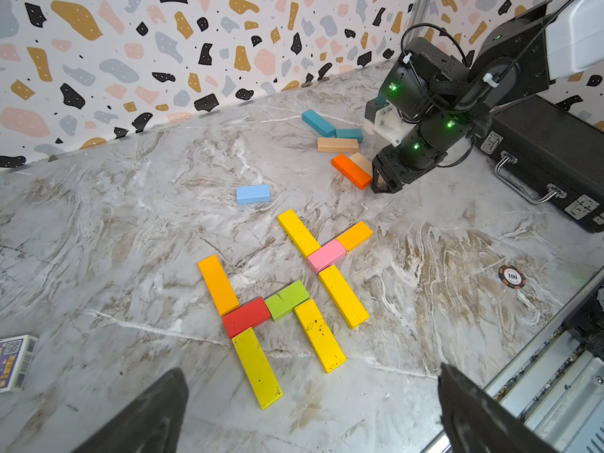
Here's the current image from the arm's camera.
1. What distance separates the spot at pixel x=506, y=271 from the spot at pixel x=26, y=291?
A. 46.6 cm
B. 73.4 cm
B
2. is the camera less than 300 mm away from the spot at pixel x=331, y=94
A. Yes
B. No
B
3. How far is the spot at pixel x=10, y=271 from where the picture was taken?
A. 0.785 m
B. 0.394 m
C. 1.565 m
B
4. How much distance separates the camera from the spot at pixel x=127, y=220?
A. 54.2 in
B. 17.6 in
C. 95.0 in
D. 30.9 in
B
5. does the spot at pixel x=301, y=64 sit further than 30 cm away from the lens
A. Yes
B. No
A
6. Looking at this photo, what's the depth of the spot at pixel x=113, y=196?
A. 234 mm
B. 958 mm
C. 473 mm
C
